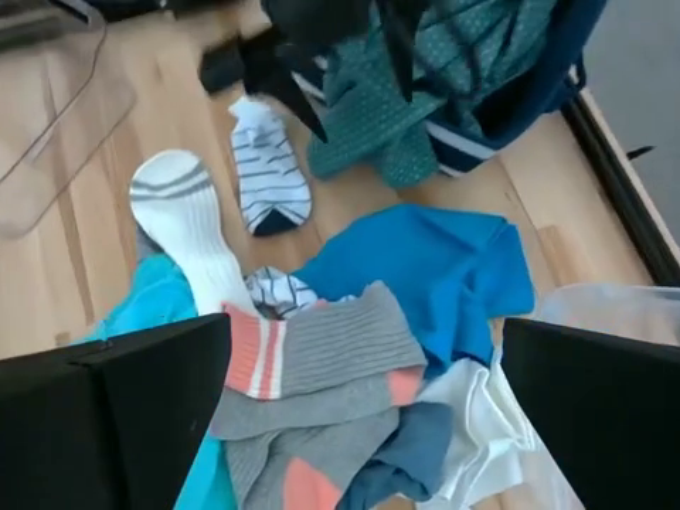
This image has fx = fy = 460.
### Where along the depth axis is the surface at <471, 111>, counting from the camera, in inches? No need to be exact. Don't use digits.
seventeen inches

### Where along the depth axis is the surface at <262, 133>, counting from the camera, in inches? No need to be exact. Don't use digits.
twenty-one inches

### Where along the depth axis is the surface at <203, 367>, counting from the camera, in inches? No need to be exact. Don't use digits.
four inches

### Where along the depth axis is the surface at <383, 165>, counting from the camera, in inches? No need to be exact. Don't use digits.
eighteen inches

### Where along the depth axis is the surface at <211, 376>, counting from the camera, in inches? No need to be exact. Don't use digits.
four inches

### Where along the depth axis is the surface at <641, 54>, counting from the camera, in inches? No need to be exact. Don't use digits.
sixty-five inches

